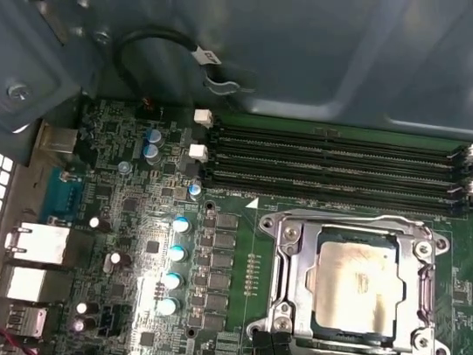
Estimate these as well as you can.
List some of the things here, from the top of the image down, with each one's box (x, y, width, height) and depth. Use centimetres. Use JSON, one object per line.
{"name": "black cable", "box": [113, 25, 85, 80], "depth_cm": 14.4}
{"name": "black RAM slot", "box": [219, 127, 233, 39], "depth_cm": 19.3}
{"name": "blue capacitor", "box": [148, 129, 15, 18], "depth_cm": 18.7}
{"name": "black RAM slot", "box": [216, 143, 235, 40], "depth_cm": 19.1}
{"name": "blue capacitor", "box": [143, 144, 18, 21], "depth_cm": 18.4}
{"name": "black RAM slot", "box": [214, 158, 235, 41], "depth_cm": 19.1}
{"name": "black RAM slot", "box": [212, 171, 237, 34], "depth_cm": 19.0}
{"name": "black RAM slot", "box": [205, 173, 248, 42], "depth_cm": 18.8}
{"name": "blue capacitor", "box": [188, 184, 14, 16], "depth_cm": 18.1}
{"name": "blue capacitor", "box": [172, 216, 19, 18], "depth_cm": 17.7}
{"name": "silver ethernet port", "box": [5, 222, 89, 46], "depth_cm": 15.4}
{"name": "blue capacitor", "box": [168, 245, 20, 17], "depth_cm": 17.3}
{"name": "blue capacitor", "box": [161, 273, 21, 17], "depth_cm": 17.1}

